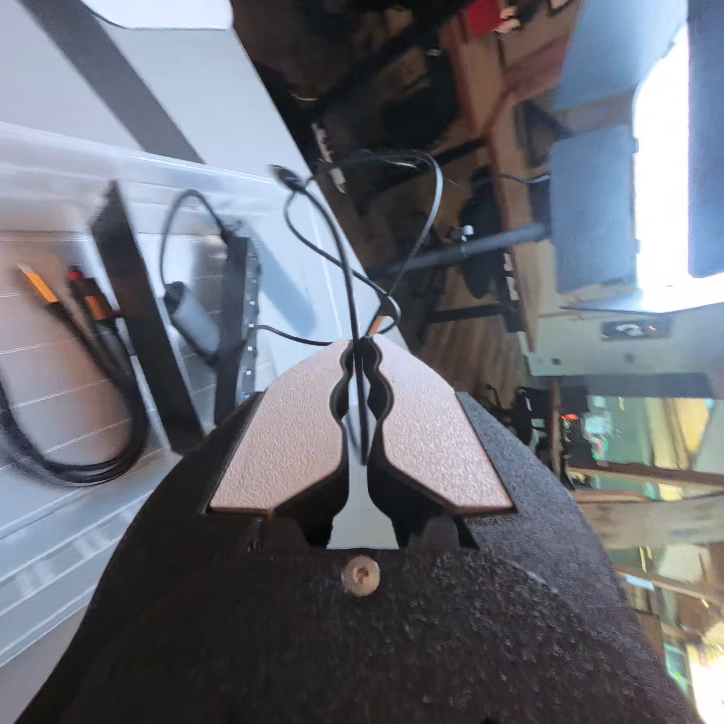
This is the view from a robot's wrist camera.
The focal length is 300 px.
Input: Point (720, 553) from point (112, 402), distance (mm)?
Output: About 6560 mm, straight-line.
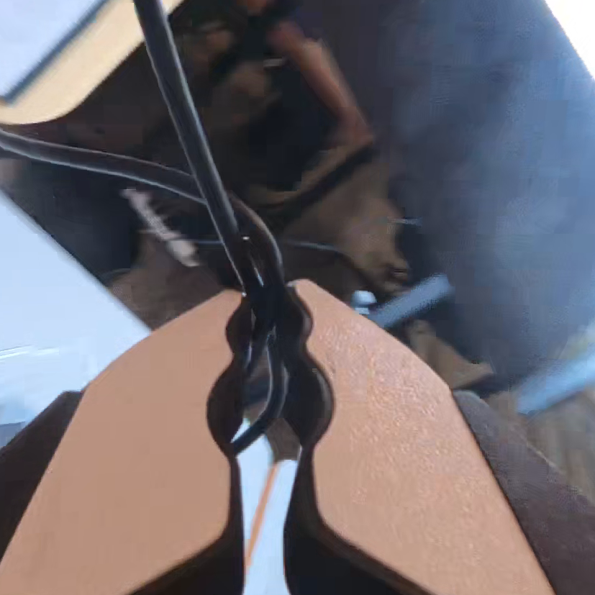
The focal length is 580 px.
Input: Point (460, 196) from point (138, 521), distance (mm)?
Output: About 158 mm, straight-line.
